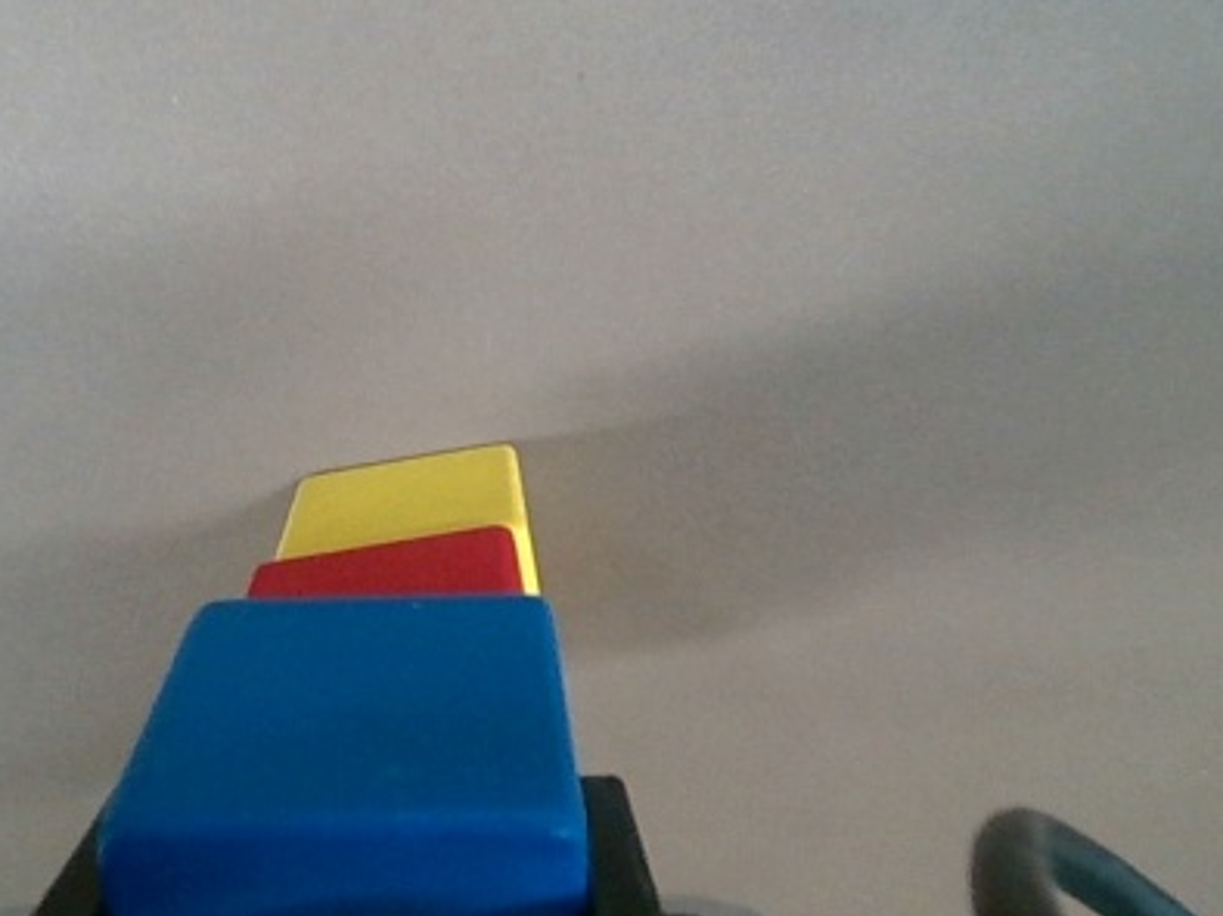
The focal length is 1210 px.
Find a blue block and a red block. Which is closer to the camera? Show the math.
Blue block: at (346, 849), depth ≈ 11.7 cm
Red block: at (454, 563), depth ≈ 21.3 cm
Compare the depths: 11.7 < 21.3
Closer: blue block
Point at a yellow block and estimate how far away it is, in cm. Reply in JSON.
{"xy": [470, 485], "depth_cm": 25.3}
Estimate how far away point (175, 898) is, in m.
0.119
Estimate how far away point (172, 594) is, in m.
0.282
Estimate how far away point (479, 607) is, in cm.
15.8
